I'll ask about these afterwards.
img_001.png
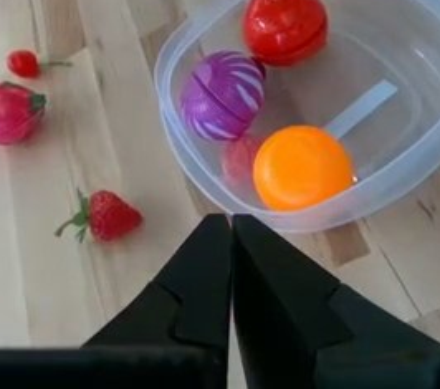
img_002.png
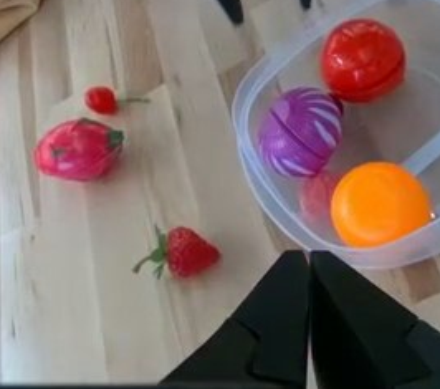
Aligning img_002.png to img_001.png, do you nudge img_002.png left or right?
Left
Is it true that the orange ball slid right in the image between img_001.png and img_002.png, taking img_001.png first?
Yes
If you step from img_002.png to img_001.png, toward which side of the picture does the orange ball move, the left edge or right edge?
Left edge
